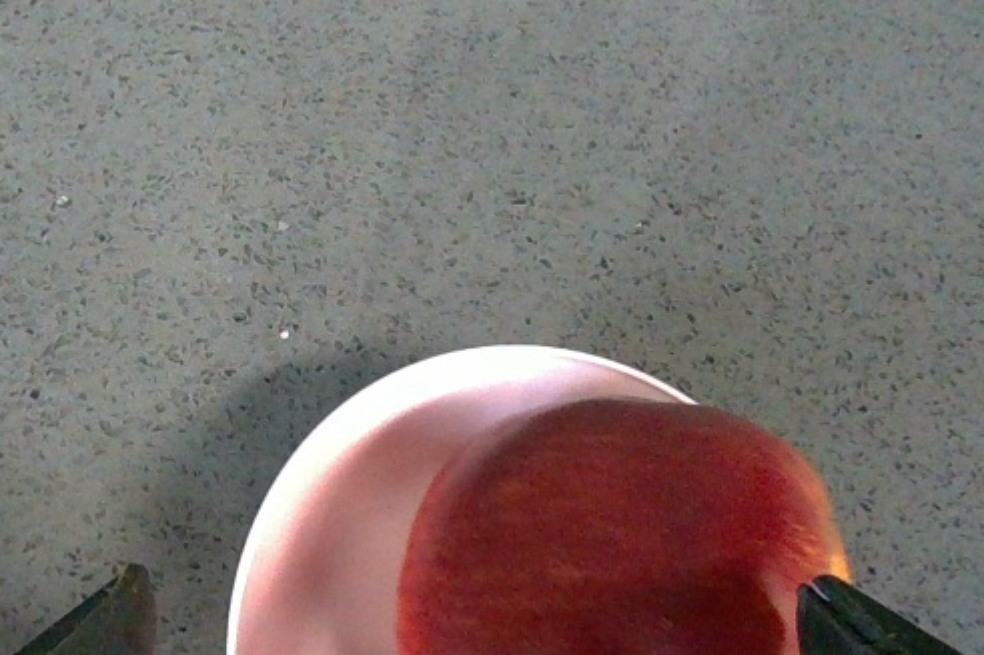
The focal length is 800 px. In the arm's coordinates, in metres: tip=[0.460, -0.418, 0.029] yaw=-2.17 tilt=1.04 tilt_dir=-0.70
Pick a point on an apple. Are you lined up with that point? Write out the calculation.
Apple: pixel (612, 555)
Spot straight below the gripper: (439, 630)
Error right in the picture: about 0.021 m
Error up in the picture: about 0.008 m
Picture right, in the arm's axes = (cos(yaw), sin(yaw)) = (cos(-2.17), sin(-2.17)) = (-0.564, -0.826)
Picture up, in the arm's axes = (-sin(yaw), cos(yaw)) = (0.826, -0.564)
Move = error right * picture right + error up * picture up = 0.021 * (-0.564, -0.826) + 0.008 * (0.826, -0.564) = (-0.005, -0.022) m
New position = tip + move = (0.460, -0.418) + (-0.005, -0.022) = (0.455, -0.440) m
Distance to move = sqrt((-0.005)^2 + (-0.022)^2) = 0.023 m
Lined up (within 0.02 m)? 0.023 >= 0.02, so no
